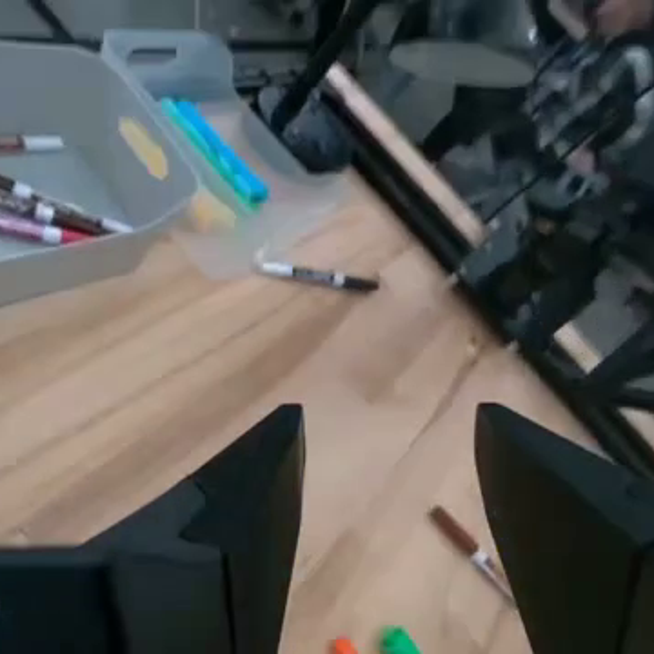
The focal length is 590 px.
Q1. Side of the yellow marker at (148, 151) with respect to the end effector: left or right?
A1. The answer is left.

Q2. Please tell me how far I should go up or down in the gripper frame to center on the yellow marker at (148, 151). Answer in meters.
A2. Go 0.034 meters up.

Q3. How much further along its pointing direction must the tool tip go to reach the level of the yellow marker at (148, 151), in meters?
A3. Roughly 0.344 meters.

